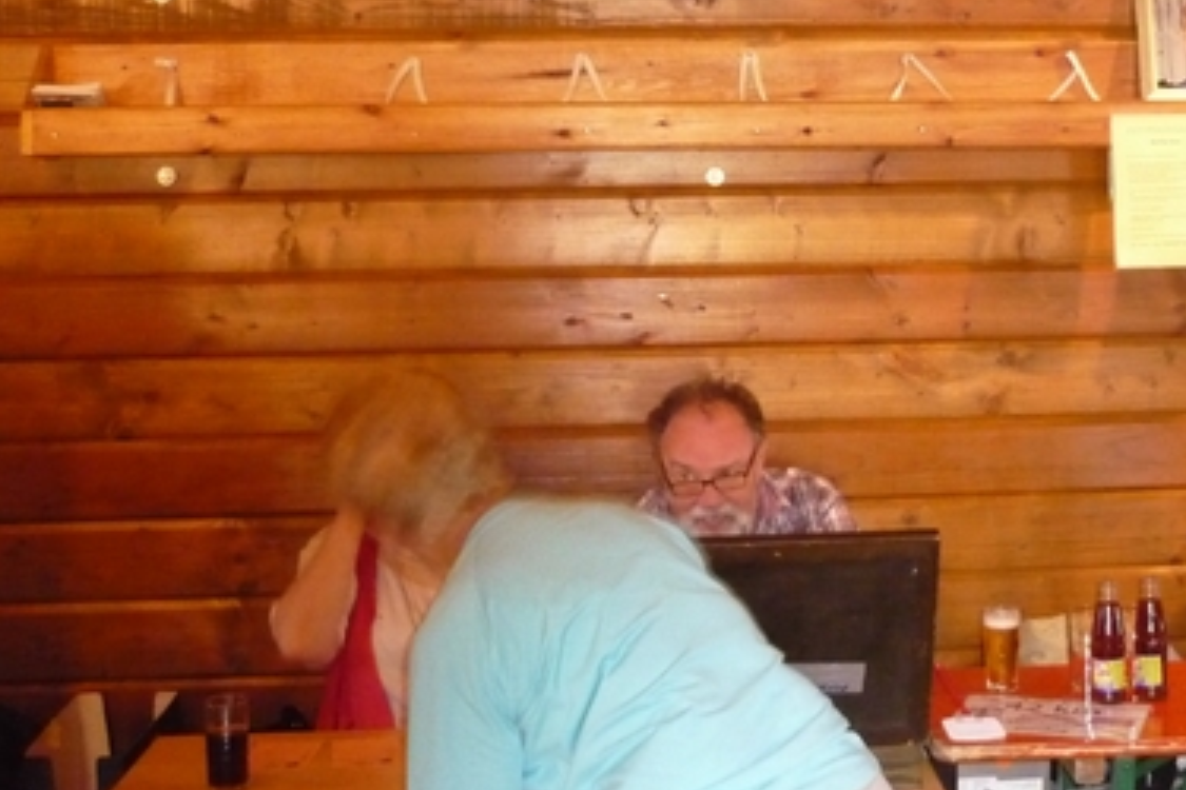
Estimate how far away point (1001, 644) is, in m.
3.061
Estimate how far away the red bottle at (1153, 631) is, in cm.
293.0
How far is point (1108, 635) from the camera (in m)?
2.901
